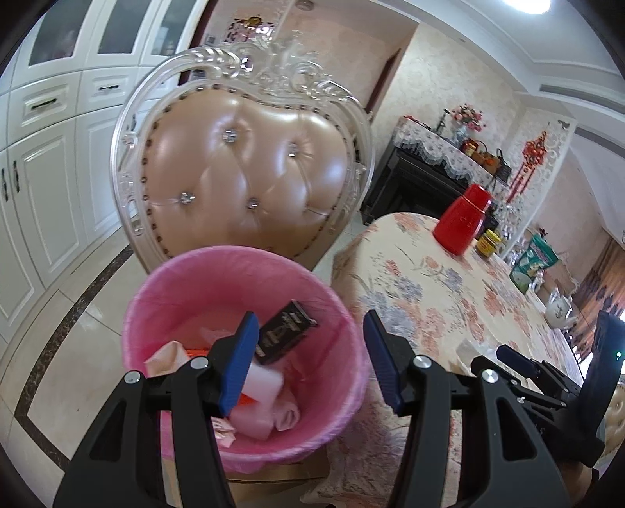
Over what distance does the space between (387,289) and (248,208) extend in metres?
0.289

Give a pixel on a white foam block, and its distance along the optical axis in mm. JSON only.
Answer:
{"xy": [259, 390], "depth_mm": 245}

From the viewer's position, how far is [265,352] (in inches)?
10.60

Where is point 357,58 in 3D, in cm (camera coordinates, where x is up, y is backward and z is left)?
(312.1, -277.0, -72.4)

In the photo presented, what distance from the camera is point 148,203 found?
0.341 m

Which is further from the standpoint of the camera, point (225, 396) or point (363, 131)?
point (363, 131)

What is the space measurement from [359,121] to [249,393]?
53.9cm

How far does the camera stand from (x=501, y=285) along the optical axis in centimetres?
69.3

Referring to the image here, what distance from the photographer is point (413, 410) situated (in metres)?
0.065

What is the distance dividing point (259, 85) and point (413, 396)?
0.483 m

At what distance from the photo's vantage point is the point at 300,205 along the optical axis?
48.0 centimetres

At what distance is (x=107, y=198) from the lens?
95.4 centimetres

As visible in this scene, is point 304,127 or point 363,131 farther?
point 363,131

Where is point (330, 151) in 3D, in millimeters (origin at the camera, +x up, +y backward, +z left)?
(217, -462, -40)

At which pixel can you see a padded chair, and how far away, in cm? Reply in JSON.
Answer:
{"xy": [242, 171], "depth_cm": 38.4}

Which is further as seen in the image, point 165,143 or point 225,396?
point 165,143

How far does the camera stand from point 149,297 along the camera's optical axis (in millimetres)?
202

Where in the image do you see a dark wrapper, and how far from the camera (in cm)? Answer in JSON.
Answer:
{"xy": [287, 332], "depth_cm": 27.1}

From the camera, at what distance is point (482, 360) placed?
156 millimetres

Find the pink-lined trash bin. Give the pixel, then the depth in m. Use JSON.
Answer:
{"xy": [242, 273], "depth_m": 0.301}

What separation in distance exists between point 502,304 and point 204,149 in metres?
0.868
